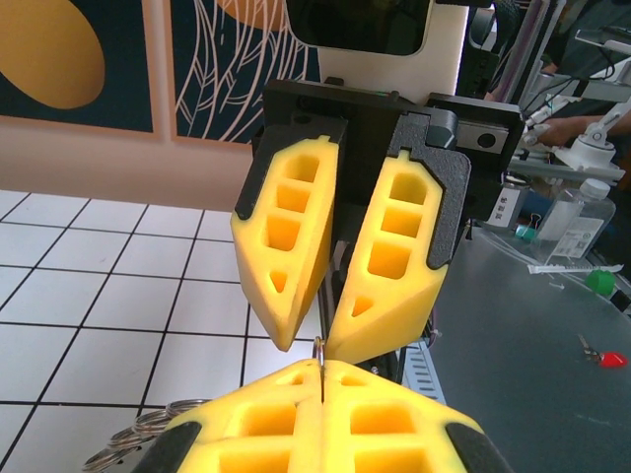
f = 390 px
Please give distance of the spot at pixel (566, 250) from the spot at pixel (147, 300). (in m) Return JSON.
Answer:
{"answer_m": 0.728}
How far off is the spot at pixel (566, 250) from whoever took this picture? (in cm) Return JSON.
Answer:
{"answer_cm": 72.5}
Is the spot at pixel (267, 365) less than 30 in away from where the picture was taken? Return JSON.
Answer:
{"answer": true}
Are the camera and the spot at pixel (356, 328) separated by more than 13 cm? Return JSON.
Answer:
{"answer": false}
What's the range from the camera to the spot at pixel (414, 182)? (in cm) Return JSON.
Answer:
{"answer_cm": 12.1}
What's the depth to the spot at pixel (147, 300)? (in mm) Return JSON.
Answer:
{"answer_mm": 521}
